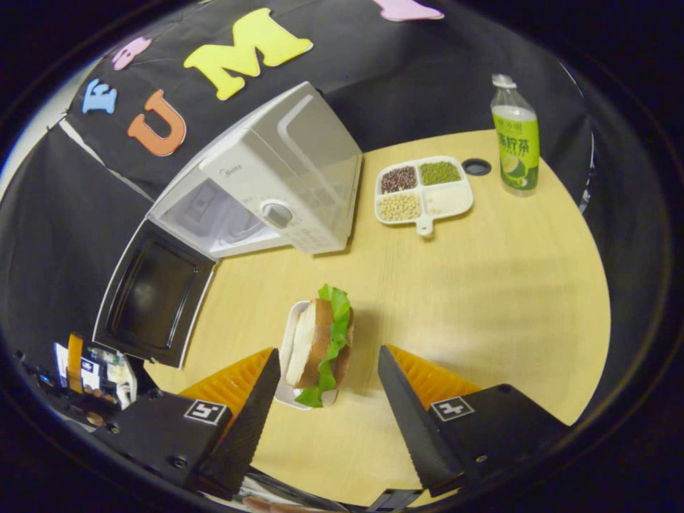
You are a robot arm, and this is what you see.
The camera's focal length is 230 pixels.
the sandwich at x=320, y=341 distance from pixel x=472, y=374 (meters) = 0.17
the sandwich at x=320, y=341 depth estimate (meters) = 0.16
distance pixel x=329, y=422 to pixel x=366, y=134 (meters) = 0.67
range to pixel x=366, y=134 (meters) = 0.51
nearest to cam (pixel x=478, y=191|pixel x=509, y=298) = pixel x=509, y=298
